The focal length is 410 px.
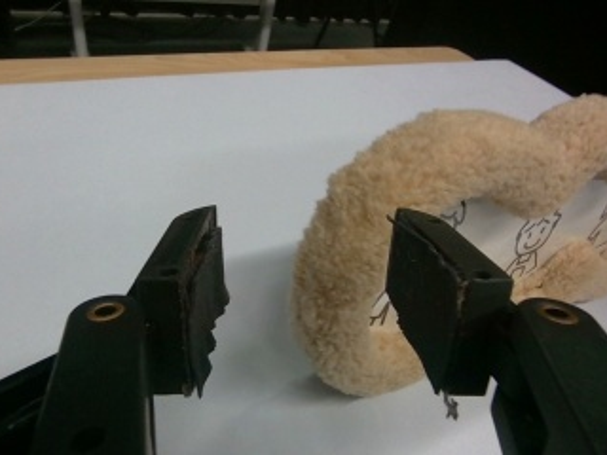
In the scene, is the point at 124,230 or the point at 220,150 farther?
the point at 220,150

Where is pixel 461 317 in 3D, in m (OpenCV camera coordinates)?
(0.028, 0.016, 0.076)

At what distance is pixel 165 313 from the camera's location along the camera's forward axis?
0.073 metres

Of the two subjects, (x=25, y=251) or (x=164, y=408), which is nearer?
(x=164, y=408)

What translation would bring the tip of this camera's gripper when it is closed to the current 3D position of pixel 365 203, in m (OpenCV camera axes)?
(0.020, -0.010, 0.027)

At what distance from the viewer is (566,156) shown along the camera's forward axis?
0.169m

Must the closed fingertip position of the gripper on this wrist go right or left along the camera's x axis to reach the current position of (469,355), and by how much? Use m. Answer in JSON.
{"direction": "right", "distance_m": 0.030}

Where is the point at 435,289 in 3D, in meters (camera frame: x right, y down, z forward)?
(0.026, 0.012, 0.084)

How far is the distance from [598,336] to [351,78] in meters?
0.443

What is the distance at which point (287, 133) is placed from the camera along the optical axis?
1.159 ft

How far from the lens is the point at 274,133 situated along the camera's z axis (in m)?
0.349

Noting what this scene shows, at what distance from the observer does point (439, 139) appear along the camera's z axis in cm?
14.3

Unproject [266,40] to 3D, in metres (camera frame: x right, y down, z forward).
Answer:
(-0.164, -0.817, 1.788)

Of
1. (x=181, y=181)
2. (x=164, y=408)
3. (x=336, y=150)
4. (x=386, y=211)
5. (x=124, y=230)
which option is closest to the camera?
(x=386, y=211)

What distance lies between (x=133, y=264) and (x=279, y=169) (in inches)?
5.36

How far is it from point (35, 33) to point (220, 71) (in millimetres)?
1471

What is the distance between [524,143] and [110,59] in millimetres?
387

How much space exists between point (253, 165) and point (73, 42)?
1.511m

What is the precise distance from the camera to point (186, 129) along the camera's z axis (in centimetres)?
32.4

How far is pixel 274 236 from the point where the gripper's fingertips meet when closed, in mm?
151

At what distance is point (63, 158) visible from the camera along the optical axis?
10.47 inches

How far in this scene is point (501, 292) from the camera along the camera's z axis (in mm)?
75

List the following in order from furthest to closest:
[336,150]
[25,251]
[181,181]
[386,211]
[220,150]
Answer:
[336,150], [220,150], [181,181], [25,251], [386,211]

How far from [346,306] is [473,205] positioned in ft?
0.230

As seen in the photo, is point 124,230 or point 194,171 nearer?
point 124,230

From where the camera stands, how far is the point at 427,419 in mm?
199

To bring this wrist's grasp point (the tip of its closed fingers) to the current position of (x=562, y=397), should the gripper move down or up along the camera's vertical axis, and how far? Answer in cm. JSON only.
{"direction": "down", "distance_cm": 2.0}
